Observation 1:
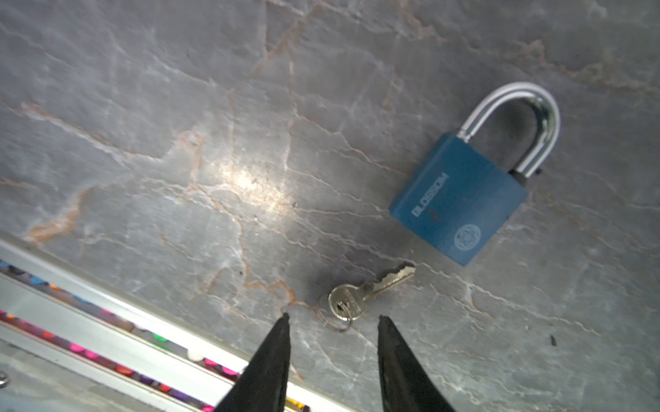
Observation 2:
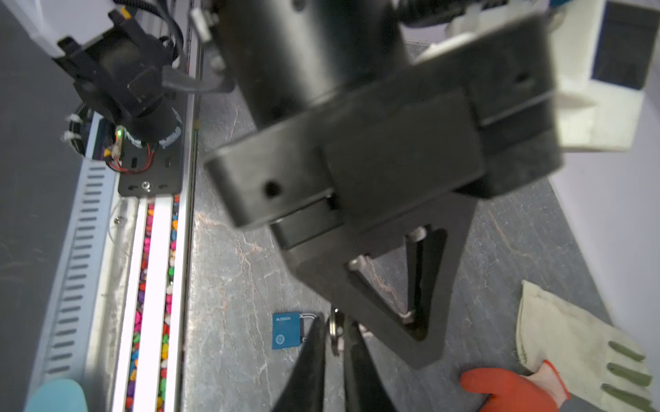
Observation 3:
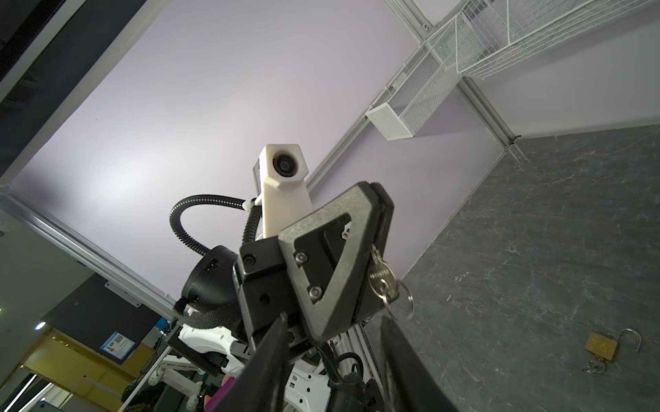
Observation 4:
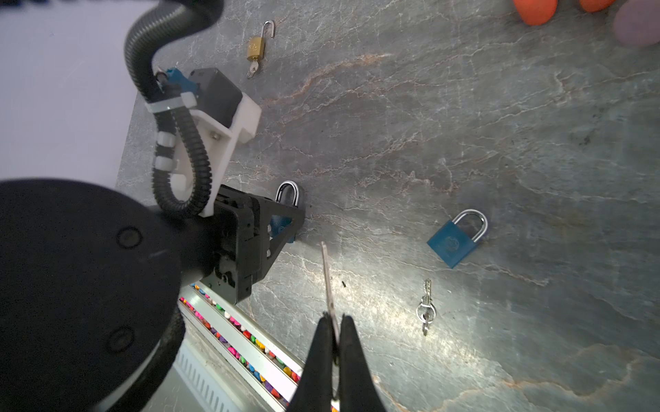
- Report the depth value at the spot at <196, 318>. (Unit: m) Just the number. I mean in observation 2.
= 0.285
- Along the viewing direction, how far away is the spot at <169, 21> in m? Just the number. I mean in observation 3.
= 0.586
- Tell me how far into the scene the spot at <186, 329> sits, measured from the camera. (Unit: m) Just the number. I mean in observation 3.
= 0.377
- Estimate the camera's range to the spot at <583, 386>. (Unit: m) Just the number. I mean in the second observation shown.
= 0.363
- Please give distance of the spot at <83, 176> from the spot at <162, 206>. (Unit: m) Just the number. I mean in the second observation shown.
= 0.104
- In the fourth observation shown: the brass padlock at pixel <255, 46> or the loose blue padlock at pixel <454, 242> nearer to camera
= loose blue padlock
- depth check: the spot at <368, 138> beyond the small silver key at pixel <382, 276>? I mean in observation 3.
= yep
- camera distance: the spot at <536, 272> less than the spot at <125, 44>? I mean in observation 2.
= nope
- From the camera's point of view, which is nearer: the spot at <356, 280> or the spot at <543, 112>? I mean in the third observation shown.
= spot at <356, 280>
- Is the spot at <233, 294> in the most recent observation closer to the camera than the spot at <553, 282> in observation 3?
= yep
